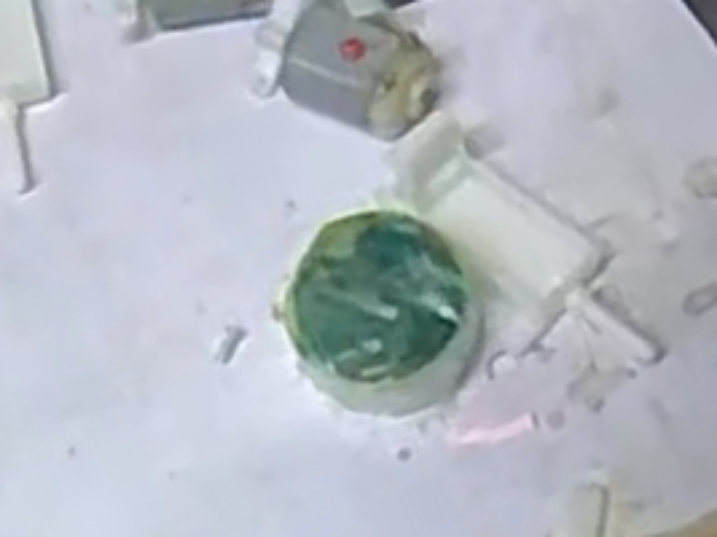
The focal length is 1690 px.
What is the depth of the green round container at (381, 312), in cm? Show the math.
Edges: (384, 208), (385, 415)
Actual size ≈ 3.7 cm
Size in pixels = √((385 − 384)² + (415 − 208)²) = 207 px
Depth = focal length × actual size / size in pixels = 1690 × 3.7 / 207 = 30.2 cm
